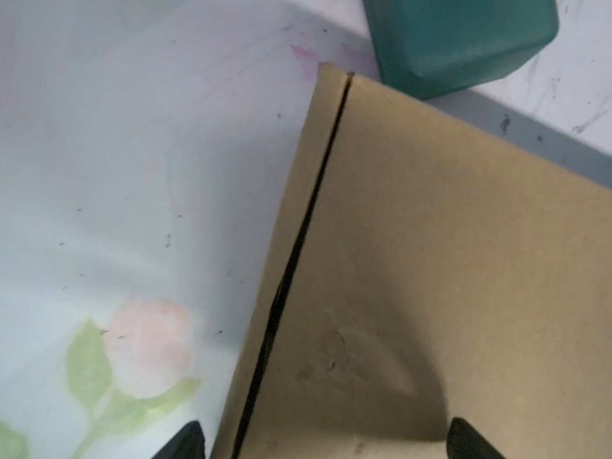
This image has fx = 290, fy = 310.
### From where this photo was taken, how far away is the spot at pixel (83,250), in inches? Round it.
5 inches

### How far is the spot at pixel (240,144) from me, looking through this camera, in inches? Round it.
6 inches

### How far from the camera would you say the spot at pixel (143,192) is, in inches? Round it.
5 inches

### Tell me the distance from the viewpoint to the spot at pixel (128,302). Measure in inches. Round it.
5 inches

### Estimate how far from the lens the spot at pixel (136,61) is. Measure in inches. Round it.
6 inches

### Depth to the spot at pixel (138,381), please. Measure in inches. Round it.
5 inches

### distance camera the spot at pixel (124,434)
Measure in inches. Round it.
5 inches

